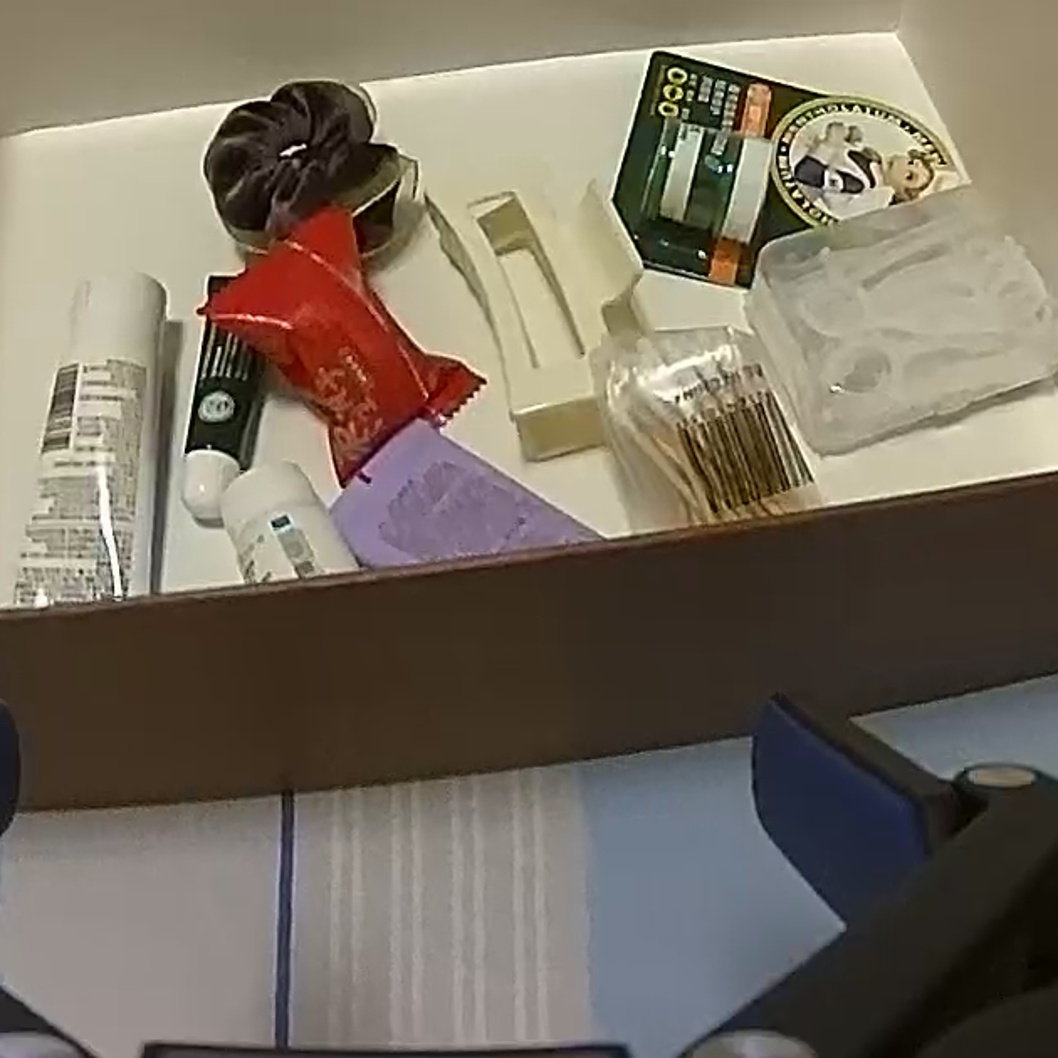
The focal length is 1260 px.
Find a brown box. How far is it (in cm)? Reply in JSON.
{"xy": [583, 696], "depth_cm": 25.8}
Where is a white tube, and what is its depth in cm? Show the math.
Pixel: (96, 444)
Edges: (42, 437), (159, 447)
Span in pixels = √((159 - 42)² + (447 - 437)²) = 117 px
True span ≈ 3.3 cm
Distance from the camera = focal length × true span / span in pixels = 1260 × 3.3 / 117 = 35.5 cm
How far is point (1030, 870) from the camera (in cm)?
7.6
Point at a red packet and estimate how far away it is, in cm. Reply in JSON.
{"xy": [348, 343], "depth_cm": 33.2}
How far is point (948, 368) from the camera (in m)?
0.322
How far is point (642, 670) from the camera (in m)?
0.248
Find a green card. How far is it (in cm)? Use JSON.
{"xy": [726, 158], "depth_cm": 35.4}
